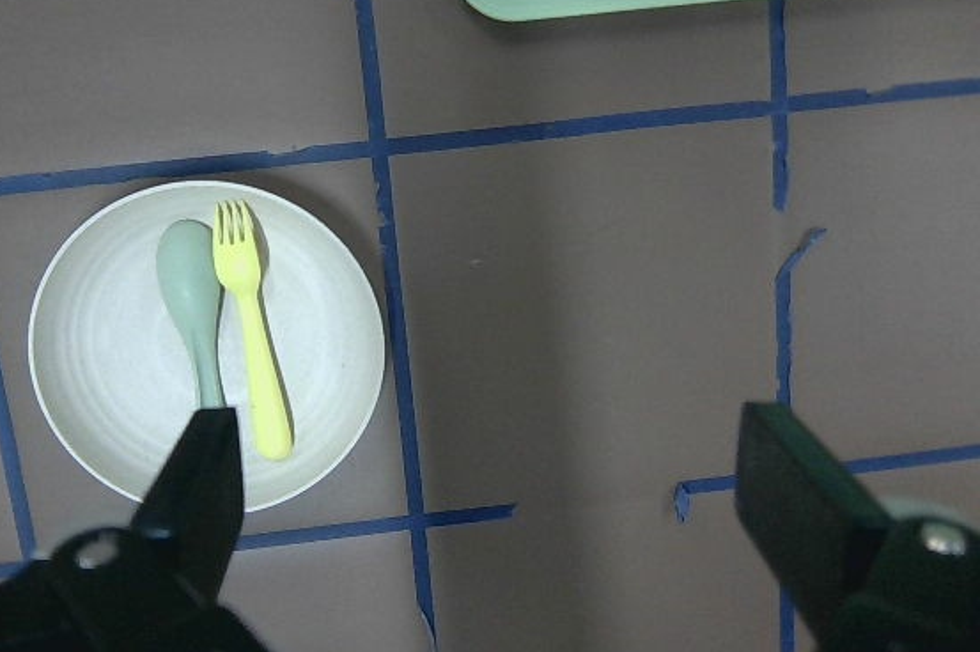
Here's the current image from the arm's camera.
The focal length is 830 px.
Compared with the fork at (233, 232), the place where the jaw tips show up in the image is lower.
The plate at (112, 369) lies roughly 38.4 centimetres from the fingertips.
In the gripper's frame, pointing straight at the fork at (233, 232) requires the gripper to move down.
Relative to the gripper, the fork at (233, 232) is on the left.
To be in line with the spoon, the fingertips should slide 15.2 centimetres left.
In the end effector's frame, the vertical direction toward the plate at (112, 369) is down.
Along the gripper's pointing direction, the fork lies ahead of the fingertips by 30.5 centimetres.
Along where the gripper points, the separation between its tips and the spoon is 29.9 centimetres.
